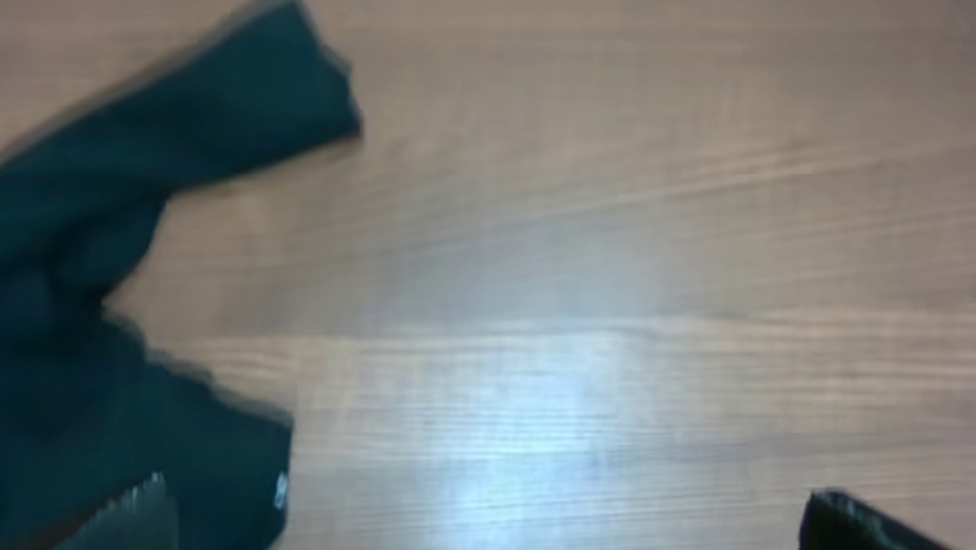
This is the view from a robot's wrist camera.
gripper lateral delta to the dark fabric seen at (15,413) - left: 232 millimetres
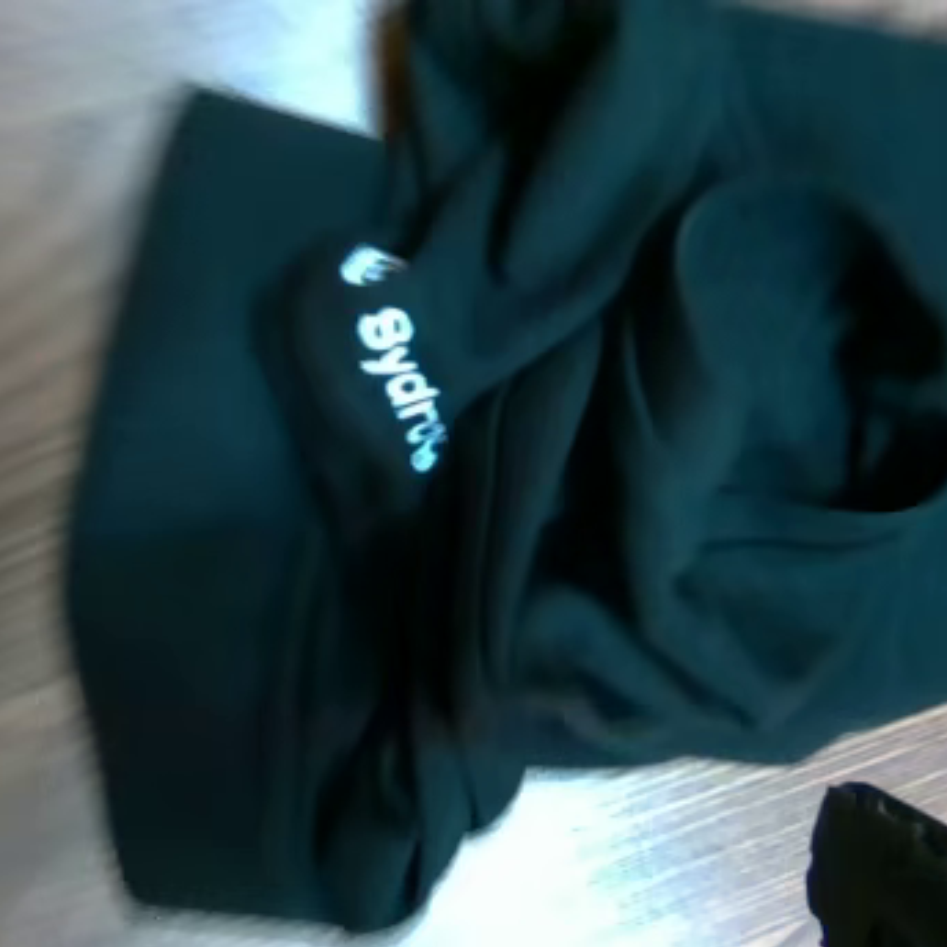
gripper lateral delta to the dark fabric seen at (739,466) - right: 96 millimetres
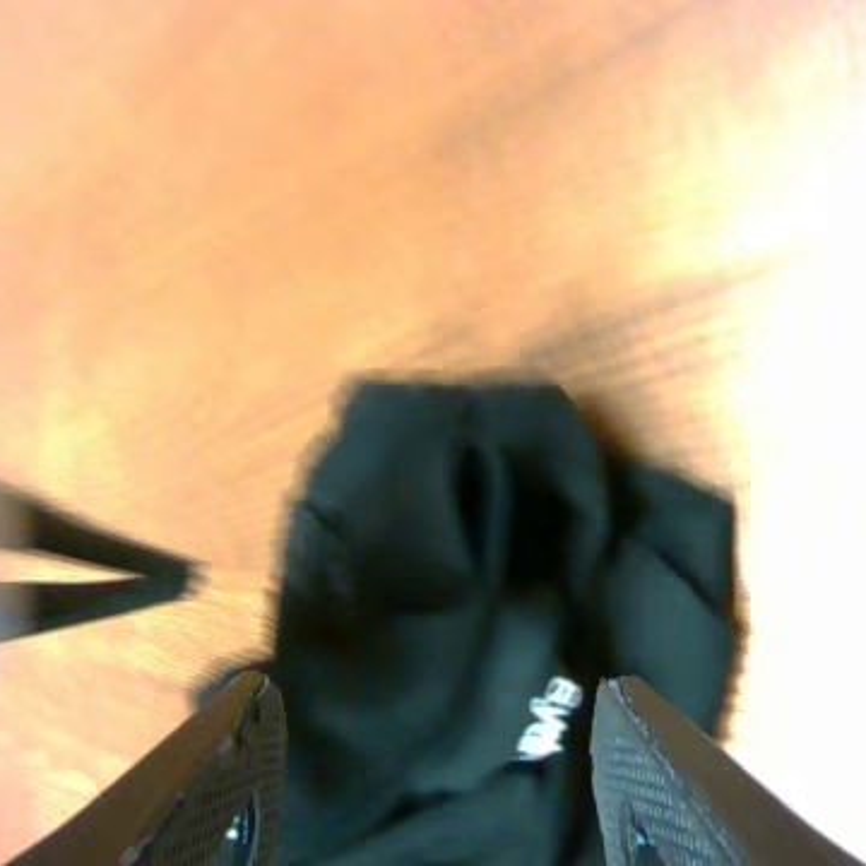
gripper lateral delta to the cloth seen at (508,561) - right: 22 millimetres
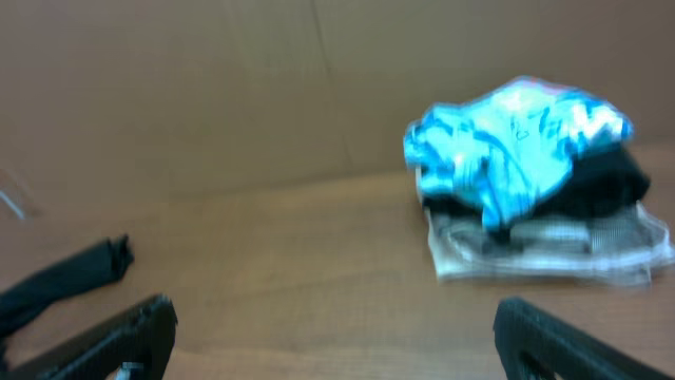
gripper lateral delta to the cloth seen at (493,147) - right: 176 millimetres
